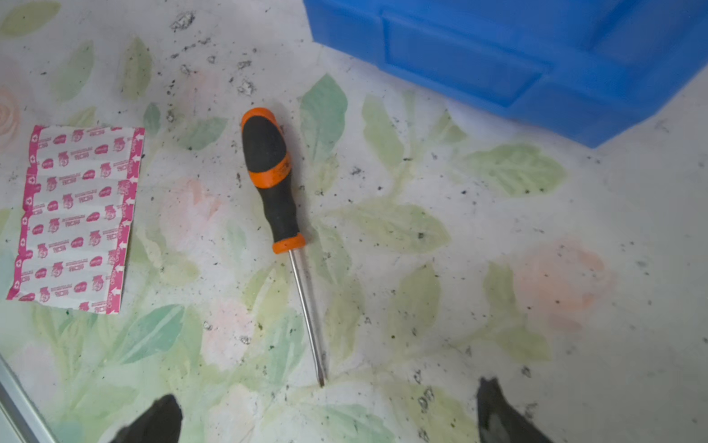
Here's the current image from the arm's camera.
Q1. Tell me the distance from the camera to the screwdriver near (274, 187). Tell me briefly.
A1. Roughly 16.6 centimetres.

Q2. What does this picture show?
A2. A screwdriver, a pink and white packet and part of a blue plastic container are on a surface with a floral pattern.

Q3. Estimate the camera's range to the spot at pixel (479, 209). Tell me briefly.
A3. The spot at pixel (479, 209) sits about 17.7 centimetres away.

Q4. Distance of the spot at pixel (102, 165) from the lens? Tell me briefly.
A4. Somewhere near 19.6 centimetres.

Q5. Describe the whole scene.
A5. The camera looks down at a pale surface printed with green leaves and faded pink flowers. A screwdriver with a black and orange handle lies near the middle, with a pink and white packet to its left and a blue plastic container at the top right. Dark gripper tips show at the bottom edge, and a strip of something grey is in the lower left corner.

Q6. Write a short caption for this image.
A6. Screwdriver on a floral surface

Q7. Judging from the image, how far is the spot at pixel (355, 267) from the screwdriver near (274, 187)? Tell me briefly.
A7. That's roughly 6.3 centimetres.

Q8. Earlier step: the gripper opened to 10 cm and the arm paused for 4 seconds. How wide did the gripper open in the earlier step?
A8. The gripper opened to 10 cm.

